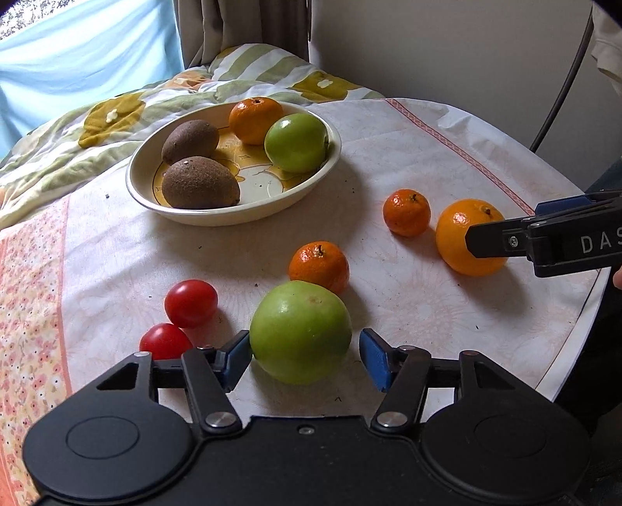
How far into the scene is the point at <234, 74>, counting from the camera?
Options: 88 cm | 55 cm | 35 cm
88 cm
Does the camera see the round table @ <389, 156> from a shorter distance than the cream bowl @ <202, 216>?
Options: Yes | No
No
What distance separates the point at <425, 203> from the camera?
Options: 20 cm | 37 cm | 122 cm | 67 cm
20 cm
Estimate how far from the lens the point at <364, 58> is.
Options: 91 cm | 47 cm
91 cm
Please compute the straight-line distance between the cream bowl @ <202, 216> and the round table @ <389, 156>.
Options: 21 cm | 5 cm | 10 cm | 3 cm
21 cm
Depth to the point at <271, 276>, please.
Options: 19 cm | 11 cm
19 cm
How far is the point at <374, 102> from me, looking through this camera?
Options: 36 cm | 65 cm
36 cm
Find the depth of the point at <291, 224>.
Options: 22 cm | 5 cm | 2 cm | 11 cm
22 cm
